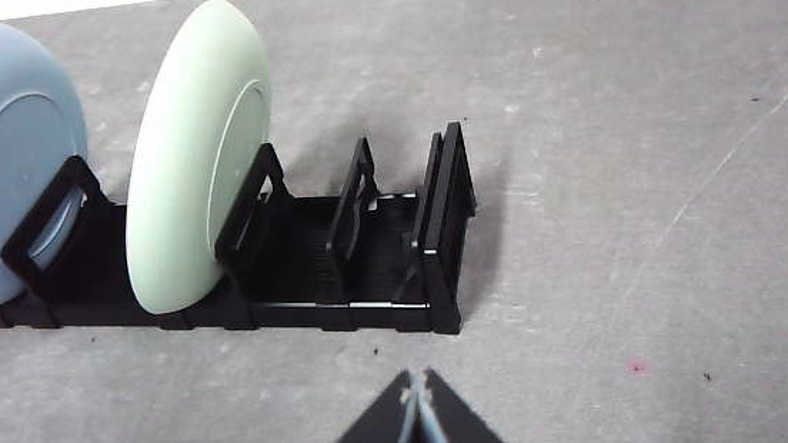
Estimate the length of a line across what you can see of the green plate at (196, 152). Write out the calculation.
Real size ≈ 17.9 cm
Edge pixels: (145, 307), (242, 15)
Apparent size = √((242 - 145)² + (307 - 15)²) = 308 px
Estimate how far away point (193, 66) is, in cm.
32.5
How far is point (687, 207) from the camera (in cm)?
44.2
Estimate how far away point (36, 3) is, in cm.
89.2
